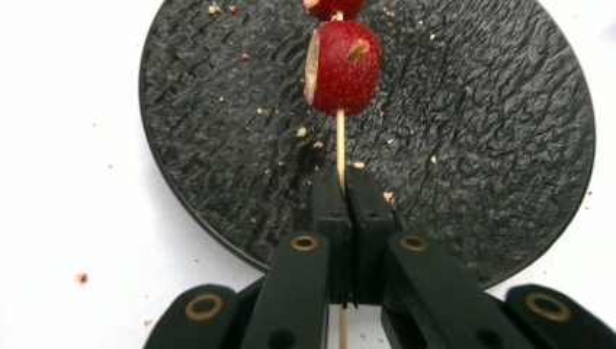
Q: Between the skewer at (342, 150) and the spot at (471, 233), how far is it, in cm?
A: 6.6 centimeters
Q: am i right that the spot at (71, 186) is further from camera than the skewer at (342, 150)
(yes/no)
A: Yes
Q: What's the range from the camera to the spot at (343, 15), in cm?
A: 10.4 centimeters
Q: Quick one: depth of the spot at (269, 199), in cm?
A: 12.5 centimeters
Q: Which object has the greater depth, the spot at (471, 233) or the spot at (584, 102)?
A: The spot at (584, 102)
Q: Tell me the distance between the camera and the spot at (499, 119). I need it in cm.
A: 15.2 centimeters
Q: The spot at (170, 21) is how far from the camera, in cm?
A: 14.6 centimeters
